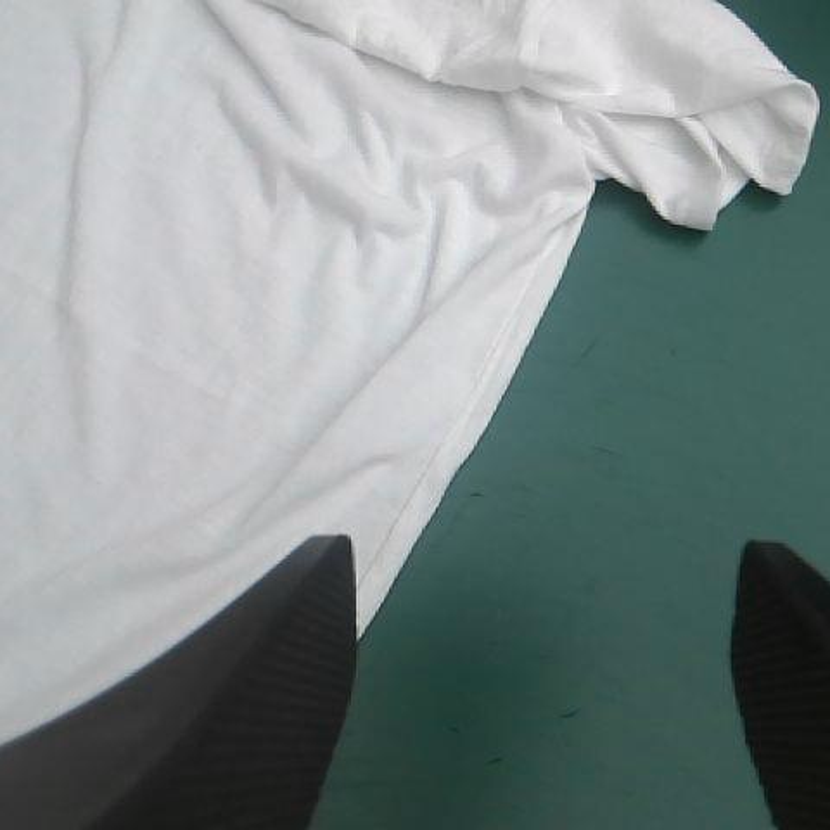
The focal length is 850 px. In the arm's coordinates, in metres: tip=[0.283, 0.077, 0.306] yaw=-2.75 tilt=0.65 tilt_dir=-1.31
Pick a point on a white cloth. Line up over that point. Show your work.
White cloth: at (284, 223)
Where the gripper would land: (480, 615)
Offset right in the image ≈ -0.089 m
Offset up in the image ≈ 0.160 m
Image right, in the arm's axes = (cos(yaw), sin(yaw)) = (cos(-2.75), sin(-2.75)) = (-0.924, -0.382)
Image up, in the arm's axes = (-sin(yaw), cos(yaw)) = (0.382, -0.924)
Move = offset right × image right + offset up × image up = -0.089 × (-0.924, -0.382) + 0.160 × (0.382, -0.924) = (0.143, -0.114) m
New position = tip + move = (0.283, 0.077) + (0.143, -0.114) = (0.426, -0.037) m
Distance to move = √(0.143² + (-0.114)²) = 0.183 m
Already lined up (within 0.02 m)? 0.183 ≥ 0.02, so no
